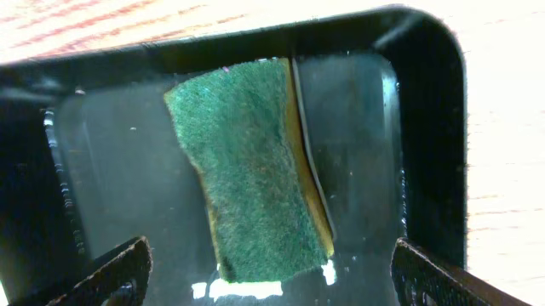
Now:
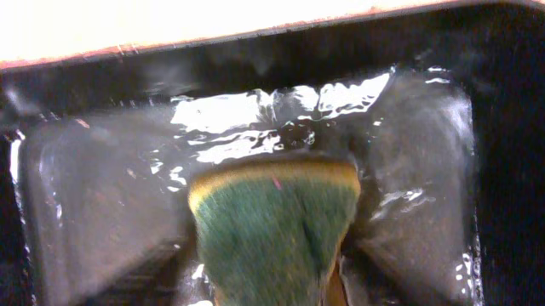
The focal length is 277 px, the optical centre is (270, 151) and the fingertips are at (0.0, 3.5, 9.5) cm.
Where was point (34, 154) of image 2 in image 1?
[65, 116]
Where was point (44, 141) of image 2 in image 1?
[72, 108]
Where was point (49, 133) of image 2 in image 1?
[76, 102]
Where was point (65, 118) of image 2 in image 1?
[87, 93]
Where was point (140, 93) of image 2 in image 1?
[138, 73]
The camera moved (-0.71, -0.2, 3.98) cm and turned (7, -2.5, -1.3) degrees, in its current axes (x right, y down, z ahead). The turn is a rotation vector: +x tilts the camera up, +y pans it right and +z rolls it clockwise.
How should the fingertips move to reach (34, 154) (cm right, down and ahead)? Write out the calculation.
Match in image 1: (65, 116)
Lens distortion: small
With the camera's turn undone = (65, 116) rotated by (-7, 2.5, 1.3) degrees = (85, 146)
Parallax in x = 85 − 34 = 51 px
Pixels from centre = 85 − 270 = -185 px
Depth = (focal length × move right − pixels from centre × move ahead) / parallax = (277 × (-0.71) − (-185) × 3.98) / 51 = (-196.67 − (-736.3)) / 51 = 539.63 / 51 = 10.6 cm
Right of the camera = (x − centre x) × depth / focal length = (34 − 270) × 10.6 / 277 = -9.0 cm
Down from the camera = (y − centre y) × depth / focal length = (154 − 151) × 10.6 / 277 = 0.1 cm
Offset = (right, down, depth) − fingertips = (-9.0, 0.1, 10.6) − (0.0, 3.5, 9.5) = (-9.0, -3.4, 1.1) cm
Between the fingers? no
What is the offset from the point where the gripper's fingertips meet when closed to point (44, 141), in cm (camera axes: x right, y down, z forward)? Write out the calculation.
Match in image 1: (72, 108)
Lens distortion: small
With the camera's turn undone = (72, 108) rotated by (-7, 2.5, 1.3) degrees = (93, 139)
Parallax in x = 93 − 44 = 49 px
Pixels from centre = 93 − 270 = -177 px
Depth = (focal length × move right − pixels from centre × move ahead) / parallax = (277 × (-0.71) − (-177) × 3.98) / 49 = (-196.67 − (-704.46)) / 49 = 507.79 / 49 = 10.4 cm
Right of the camera = (x − centre x) × depth / focal length = (44 − 270) × 10.4 / 277 = -8.5 cm
Down from the camera = (y − centre y) × depth / focal length = (141 − 151) × 10.4 / 277 = -0.4 cm
Offset = (right, down, depth) − fingertips = (-8.5, -0.4, 10.4) − (0.0, 3.5, 9.5) = (-8.5, -3.9, 0.9) cm
Between the fingers? no
